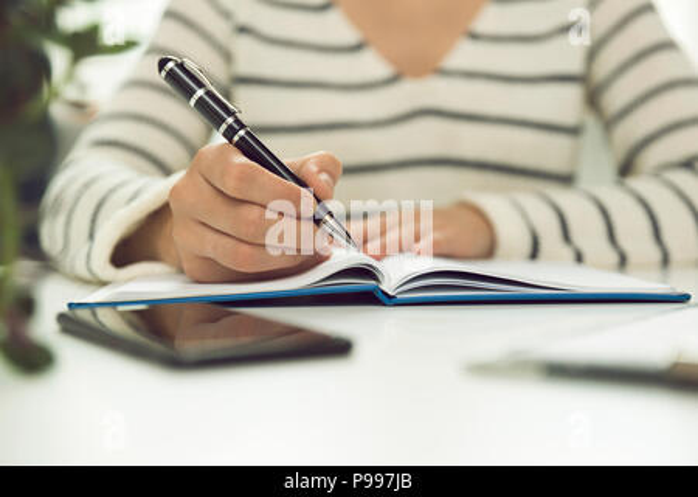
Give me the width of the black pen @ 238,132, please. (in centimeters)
1.2 centimetres
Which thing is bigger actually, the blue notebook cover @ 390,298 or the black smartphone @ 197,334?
the blue notebook cover
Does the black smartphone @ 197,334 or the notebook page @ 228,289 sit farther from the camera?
the notebook page
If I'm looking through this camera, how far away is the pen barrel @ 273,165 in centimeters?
43.3 centimetres
